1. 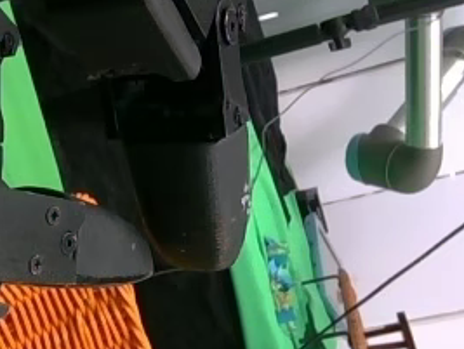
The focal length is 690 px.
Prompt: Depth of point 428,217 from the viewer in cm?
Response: 195

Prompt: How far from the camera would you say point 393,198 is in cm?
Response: 194

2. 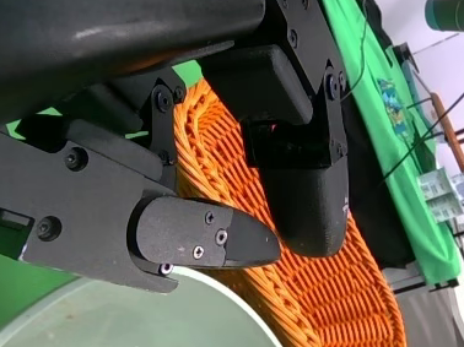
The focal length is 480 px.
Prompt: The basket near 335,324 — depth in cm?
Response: 43

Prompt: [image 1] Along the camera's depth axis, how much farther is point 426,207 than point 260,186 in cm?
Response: 94

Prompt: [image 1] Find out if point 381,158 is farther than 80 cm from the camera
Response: yes

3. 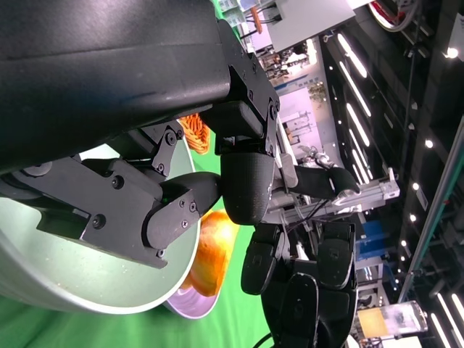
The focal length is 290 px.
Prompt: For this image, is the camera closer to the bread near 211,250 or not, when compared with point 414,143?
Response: yes

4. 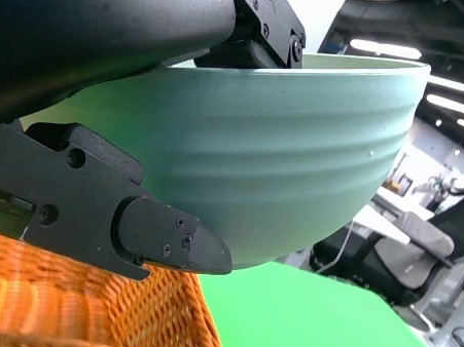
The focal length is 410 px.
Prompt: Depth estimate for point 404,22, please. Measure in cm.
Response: 488

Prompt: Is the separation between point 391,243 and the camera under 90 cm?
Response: no

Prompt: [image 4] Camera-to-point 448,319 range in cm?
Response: 232

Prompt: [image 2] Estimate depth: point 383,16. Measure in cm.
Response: 174

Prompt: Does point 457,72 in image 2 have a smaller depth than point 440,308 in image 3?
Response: yes

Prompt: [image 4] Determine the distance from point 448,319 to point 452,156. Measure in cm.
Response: 364

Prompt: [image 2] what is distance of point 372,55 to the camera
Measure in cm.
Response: 93

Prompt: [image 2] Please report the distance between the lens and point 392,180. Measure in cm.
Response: 86

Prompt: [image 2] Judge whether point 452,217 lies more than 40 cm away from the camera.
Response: yes

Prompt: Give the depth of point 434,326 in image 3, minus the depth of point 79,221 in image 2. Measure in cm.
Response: 500

